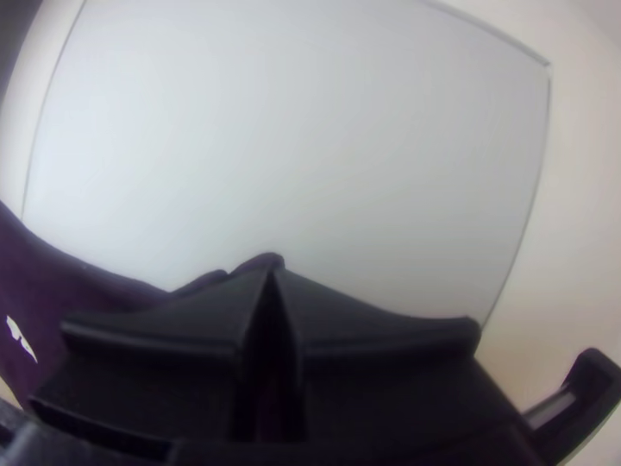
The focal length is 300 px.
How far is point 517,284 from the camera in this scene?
2.450ft

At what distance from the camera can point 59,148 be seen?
0.827 m

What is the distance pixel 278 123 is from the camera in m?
0.747

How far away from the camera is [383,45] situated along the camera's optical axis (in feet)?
2.252

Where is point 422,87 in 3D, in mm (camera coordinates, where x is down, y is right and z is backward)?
(-382, 317, -699)

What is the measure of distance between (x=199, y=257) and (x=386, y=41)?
821 mm

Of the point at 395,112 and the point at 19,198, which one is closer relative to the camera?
the point at 395,112

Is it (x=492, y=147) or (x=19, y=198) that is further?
(x=19, y=198)

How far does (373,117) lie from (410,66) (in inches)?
7.51

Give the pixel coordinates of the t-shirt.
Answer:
(14,267)

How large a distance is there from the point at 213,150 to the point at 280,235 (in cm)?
30.1

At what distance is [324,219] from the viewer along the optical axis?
774 millimetres

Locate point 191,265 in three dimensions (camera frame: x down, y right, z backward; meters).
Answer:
(0.101, -0.344, -0.820)

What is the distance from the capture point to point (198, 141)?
771 millimetres

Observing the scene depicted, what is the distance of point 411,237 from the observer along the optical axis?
76.2cm

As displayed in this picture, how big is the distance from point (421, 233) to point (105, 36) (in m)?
1.303

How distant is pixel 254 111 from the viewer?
2.447 ft
